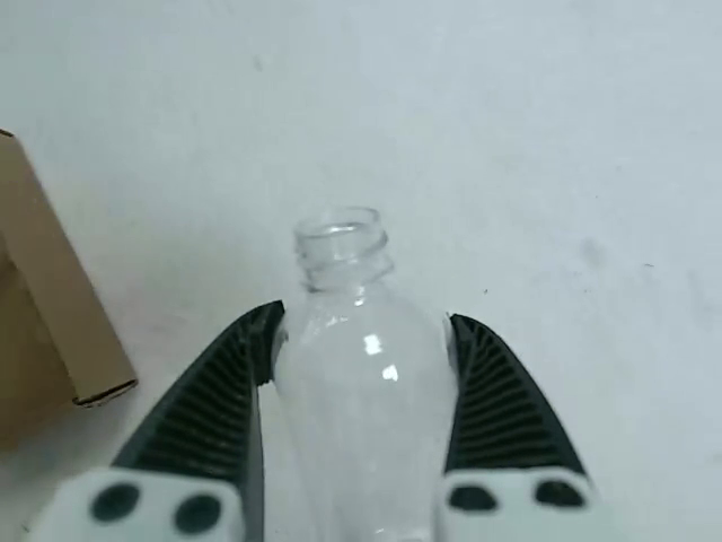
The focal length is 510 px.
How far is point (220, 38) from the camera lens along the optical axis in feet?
0.918

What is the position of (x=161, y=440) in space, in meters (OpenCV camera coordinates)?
(-0.036, 0.029, 0.089)

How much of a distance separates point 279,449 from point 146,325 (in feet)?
0.316

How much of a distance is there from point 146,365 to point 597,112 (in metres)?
0.267

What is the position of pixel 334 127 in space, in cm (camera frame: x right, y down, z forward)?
(-1.9, -7.7, 27.0)

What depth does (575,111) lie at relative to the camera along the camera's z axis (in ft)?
0.849

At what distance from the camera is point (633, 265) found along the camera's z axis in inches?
9.91

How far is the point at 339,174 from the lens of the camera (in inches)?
10.53

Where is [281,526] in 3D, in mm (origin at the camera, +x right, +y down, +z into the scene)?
(-46, 130, 261)

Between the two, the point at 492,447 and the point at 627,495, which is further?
the point at 627,495

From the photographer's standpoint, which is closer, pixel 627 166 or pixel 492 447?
pixel 492 447

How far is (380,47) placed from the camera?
10.78 inches

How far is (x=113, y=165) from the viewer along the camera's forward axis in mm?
278

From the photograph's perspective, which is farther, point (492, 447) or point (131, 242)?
point (131, 242)

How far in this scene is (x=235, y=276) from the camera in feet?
0.882

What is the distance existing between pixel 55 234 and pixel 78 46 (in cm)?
10.6

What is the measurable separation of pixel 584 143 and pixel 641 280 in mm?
73

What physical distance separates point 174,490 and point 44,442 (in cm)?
25.1

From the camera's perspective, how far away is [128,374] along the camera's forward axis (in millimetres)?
267

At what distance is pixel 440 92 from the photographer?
26.8 cm

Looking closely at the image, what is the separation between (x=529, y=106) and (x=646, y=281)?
0.105 meters
